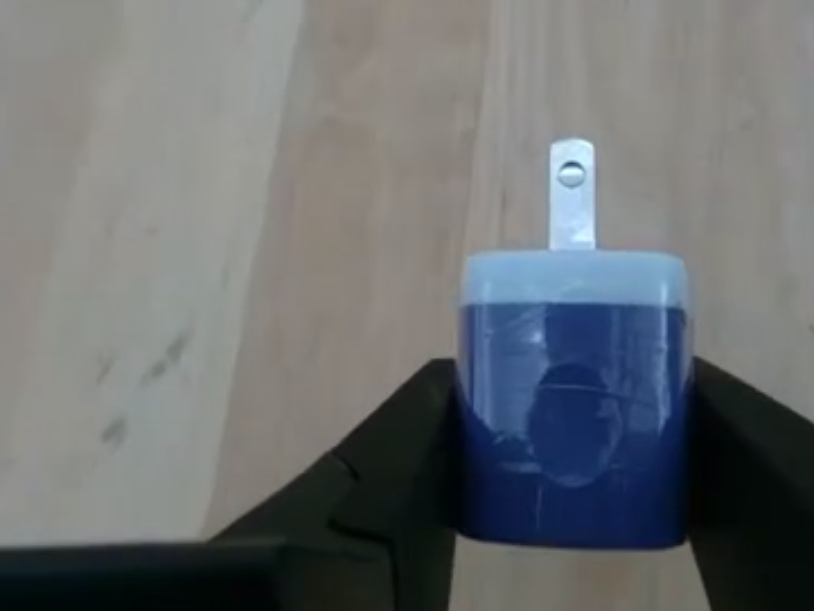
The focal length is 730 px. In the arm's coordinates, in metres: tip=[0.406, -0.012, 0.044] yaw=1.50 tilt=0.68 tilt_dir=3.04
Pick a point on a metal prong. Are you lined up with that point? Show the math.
Metal prong: pixel (573, 206)
Where the gripper would land if it went straight down: (558, 383)
Error right in the image ≈ 0.001 m
Error up in the image ≈ 0.020 m
Image right, in the arm's axes = (cos(yaw), sin(yaw)) = (cos(1.50), sin(1.50)) = (0.071, 0.997)
Image up, in the arm's axes = (-sin(yaw), cos(yaw)) = (-0.997, 0.071)
Move = error right × image right + error up × image up = 0.001 × (0.071, 0.997) + 0.020 × (-0.997, 0.071) = (-0.020, 0.002) m
Target = tip + move = (0.406, -0.012) + (-0.020, 0.002) = (0.386, -0.010) m
Length of the move = √((-0.020)² + 0.002²) = 0.02010 m
Lined up (within 0.02 m)? 0.02010 ≥ 0.02, so no
